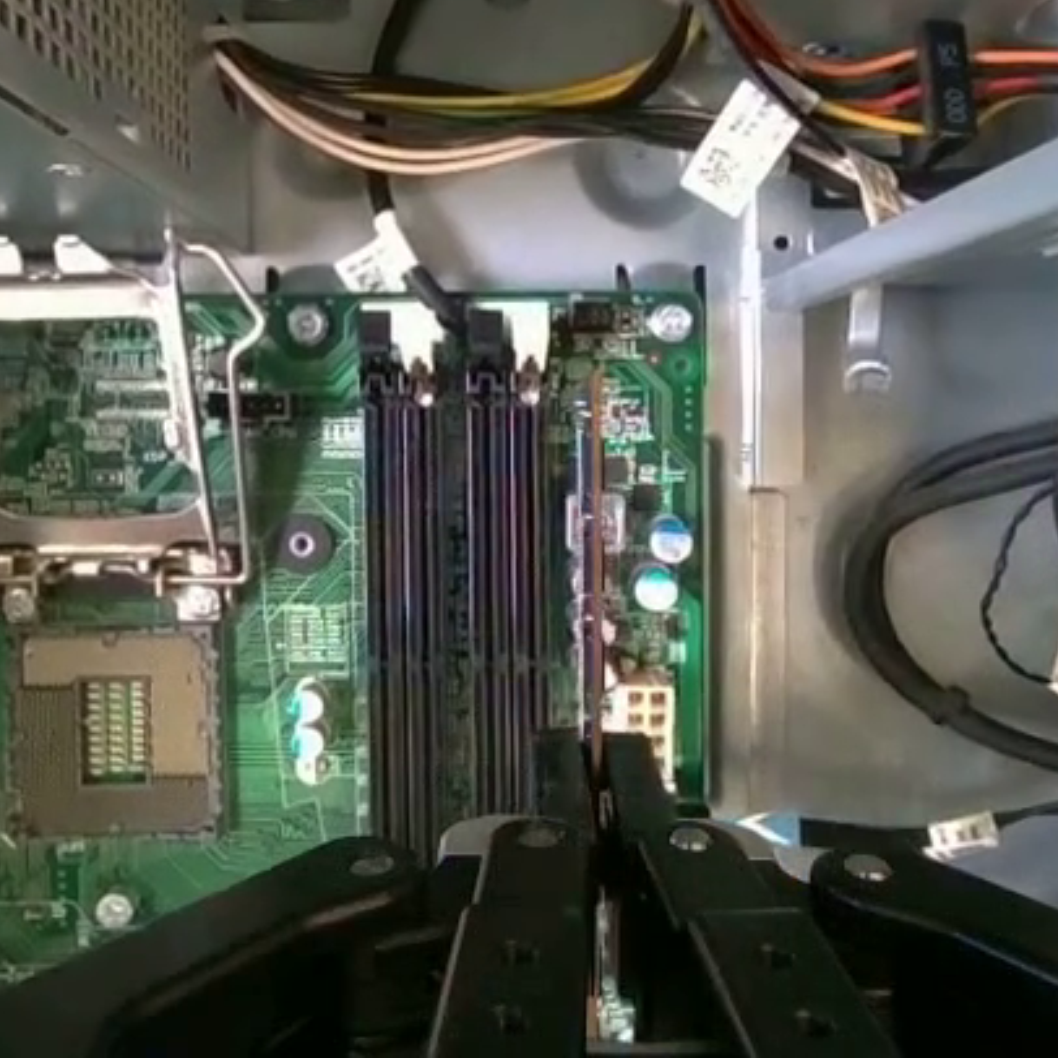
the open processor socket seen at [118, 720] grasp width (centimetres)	4.0
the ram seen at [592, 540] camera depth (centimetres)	19.9
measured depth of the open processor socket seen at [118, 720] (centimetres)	20.3
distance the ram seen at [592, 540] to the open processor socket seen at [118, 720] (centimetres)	10.0
